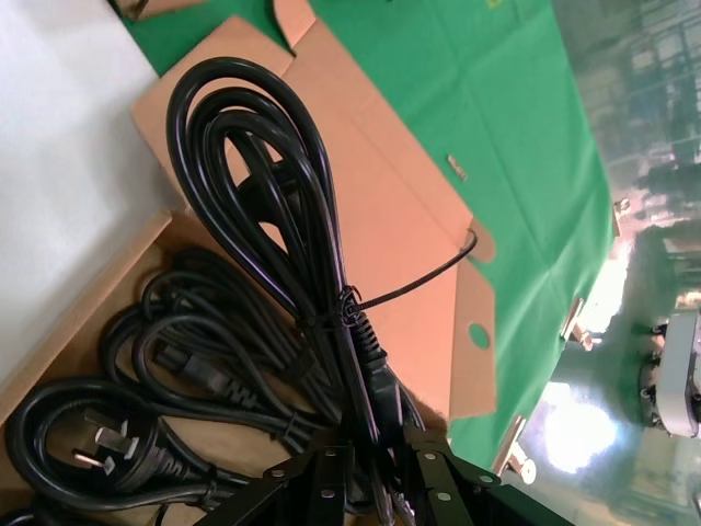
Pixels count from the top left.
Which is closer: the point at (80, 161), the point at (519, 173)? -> the point at (80, 161)
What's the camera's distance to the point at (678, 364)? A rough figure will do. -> approx. 2735 millimetres
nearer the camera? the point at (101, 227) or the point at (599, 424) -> the point at (101, 227)
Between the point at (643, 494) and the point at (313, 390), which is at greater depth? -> the point at (643, 494)
